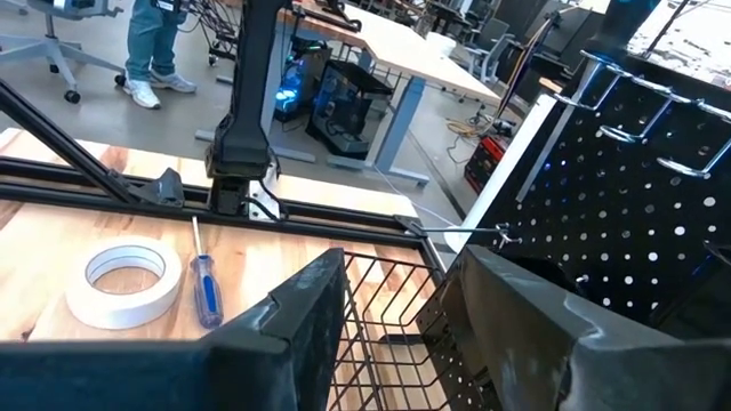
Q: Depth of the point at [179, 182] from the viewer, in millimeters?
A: 607 mm
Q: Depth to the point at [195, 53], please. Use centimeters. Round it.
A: 317 cm
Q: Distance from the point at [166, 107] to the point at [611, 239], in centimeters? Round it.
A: 248 cm
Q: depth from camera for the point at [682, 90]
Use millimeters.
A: 260 mm
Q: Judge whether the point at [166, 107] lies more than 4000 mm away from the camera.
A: no
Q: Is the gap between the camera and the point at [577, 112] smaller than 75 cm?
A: yes
